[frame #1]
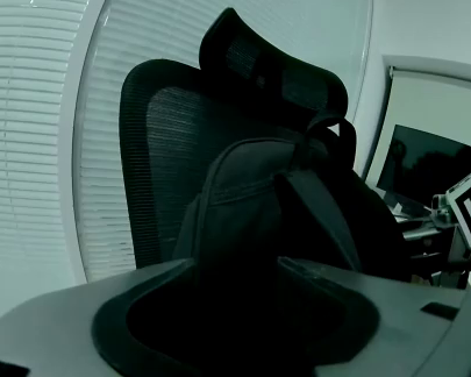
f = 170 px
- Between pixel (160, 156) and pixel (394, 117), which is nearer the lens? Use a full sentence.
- Between pixel (394, 117) and pixel (160, 156), the lens is nearest to pixel (160, 156).
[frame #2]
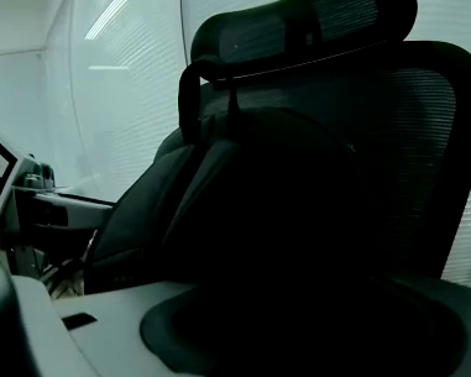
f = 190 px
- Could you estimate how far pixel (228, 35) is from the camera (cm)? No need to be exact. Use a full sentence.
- Relative to the camera, pixel (228, 35) sits at a depth of 28 cm.
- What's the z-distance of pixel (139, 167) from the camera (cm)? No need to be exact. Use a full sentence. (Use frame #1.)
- Pixel (139, 167) has a depth from the camera of 23 cm.
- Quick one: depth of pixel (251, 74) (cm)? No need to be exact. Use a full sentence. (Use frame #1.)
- The range from the camera to pixel (251, 74) is 28 cm.
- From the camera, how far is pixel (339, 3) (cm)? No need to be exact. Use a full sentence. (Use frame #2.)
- Pixel (339, 3) lies at roughly 16 cm from the camera.
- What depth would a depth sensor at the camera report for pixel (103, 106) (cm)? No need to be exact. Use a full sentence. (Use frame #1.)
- Pixel (103, 106) is at a depth of 30 cm.
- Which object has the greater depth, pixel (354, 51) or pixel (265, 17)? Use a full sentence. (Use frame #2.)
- Looking at pixel (354, 51) and pixel (265, 17), the one further back is pixel (265, 17).
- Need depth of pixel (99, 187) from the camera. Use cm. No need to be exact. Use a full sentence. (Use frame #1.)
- The z-distance from the camera to pixel (99, 187) is 36 cm.
